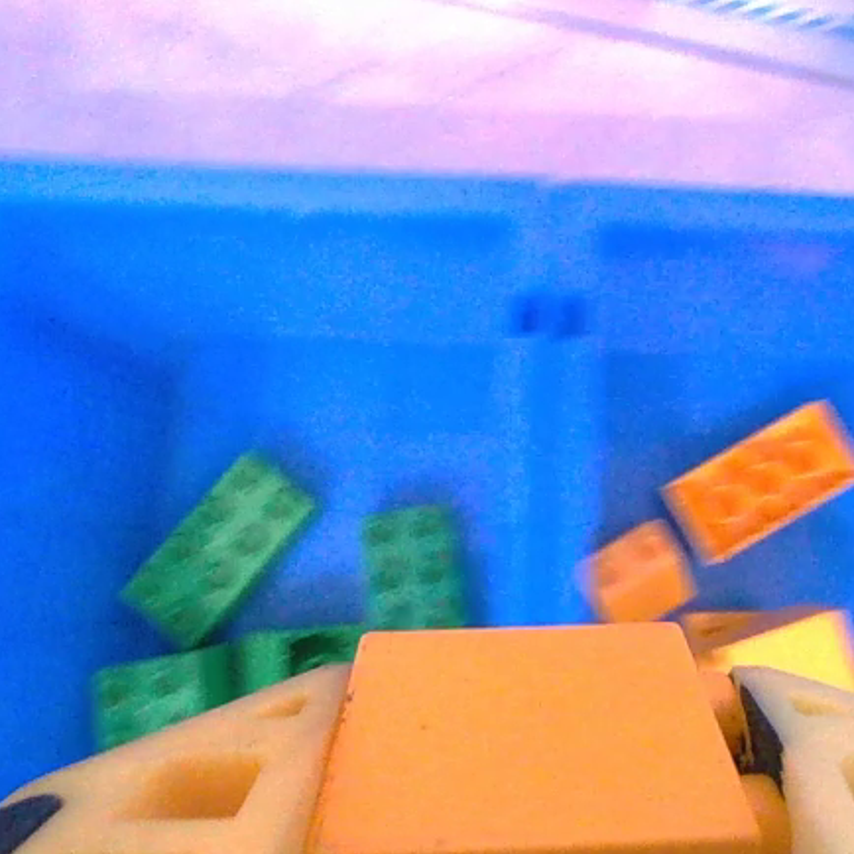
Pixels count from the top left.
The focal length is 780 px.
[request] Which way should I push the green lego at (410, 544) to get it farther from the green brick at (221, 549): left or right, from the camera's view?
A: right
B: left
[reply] A
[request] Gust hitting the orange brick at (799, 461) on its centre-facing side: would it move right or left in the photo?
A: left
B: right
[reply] B
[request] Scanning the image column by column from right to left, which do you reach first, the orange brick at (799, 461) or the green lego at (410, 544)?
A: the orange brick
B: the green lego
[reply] A
